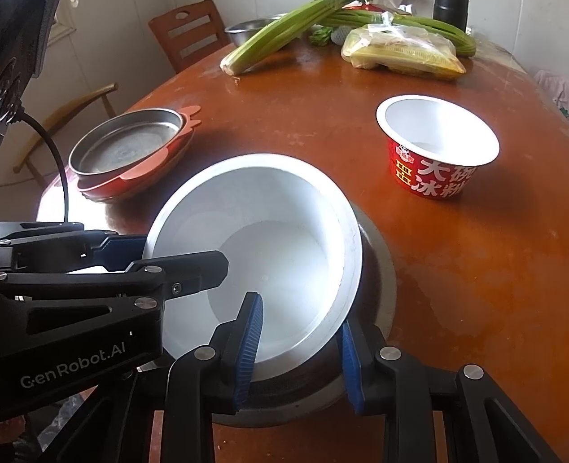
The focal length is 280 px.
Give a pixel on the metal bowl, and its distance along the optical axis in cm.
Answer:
[379,275], 12.6 cm

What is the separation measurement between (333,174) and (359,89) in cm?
19.4

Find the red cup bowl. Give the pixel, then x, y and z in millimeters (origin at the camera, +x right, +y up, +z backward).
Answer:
(435,146), at (150, 85, -239)

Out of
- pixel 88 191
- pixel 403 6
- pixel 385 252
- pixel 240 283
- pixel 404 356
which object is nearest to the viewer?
pixel 404 356

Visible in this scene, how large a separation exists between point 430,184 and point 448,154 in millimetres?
73

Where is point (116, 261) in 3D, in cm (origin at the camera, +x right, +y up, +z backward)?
(-8.6, -1.5, -12.2)

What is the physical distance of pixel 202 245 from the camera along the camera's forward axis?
0.522 ft

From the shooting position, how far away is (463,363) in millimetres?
128

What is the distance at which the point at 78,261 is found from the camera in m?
0.111

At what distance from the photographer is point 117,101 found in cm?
98.6

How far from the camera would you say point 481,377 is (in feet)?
0.188

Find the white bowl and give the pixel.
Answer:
(261, 244)

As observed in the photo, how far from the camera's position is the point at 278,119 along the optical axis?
31.2cm

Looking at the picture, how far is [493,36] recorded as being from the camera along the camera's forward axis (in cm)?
67.7

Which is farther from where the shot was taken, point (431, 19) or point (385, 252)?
point (431, 19)

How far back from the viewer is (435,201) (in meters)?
0.208

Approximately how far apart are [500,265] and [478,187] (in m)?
0.085

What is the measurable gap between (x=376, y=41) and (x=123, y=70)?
3.776ft

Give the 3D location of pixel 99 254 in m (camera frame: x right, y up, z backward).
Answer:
(-0.092, -0.011, -0.115)
